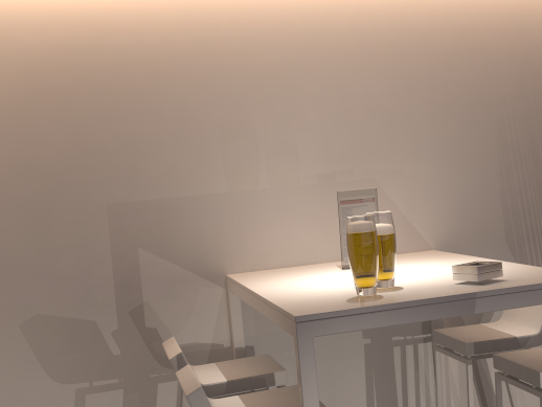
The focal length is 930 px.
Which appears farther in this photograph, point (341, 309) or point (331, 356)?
point (331, 356)

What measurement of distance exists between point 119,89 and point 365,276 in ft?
5.46

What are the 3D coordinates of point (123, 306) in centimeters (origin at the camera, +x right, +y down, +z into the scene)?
(-63, 45, 414)

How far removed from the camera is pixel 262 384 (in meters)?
3.64

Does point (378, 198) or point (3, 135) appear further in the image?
point (378, 198)

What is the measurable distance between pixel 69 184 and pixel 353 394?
62.9 inches

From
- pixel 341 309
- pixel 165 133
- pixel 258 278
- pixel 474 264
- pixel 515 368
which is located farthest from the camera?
pixel 165 133

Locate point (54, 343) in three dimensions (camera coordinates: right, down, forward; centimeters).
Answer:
(-91, 60, 409)

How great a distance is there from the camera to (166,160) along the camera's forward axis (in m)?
4.17

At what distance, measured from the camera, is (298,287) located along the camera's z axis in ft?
11.4

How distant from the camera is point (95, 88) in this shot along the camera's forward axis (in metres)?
4.11

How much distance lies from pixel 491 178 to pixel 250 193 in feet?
3.89

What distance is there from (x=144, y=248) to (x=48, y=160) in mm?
553

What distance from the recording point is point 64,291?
4.10 metres

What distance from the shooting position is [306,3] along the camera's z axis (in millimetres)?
4277

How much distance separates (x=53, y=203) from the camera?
4086 millimetres

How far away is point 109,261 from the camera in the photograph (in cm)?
413

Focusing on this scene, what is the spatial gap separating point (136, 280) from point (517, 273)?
1.74m

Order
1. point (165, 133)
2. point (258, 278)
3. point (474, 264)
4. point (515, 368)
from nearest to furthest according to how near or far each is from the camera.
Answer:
point (474, 264) < point (515, 368) < point (258, 278) < point (165, 133)

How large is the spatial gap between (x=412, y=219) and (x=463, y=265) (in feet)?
4.30

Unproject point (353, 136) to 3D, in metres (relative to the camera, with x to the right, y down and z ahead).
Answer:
(0.38, -0.31, 4.32)

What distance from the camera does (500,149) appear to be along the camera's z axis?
4458mm

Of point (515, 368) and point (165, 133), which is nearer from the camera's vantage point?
point (515, 368)
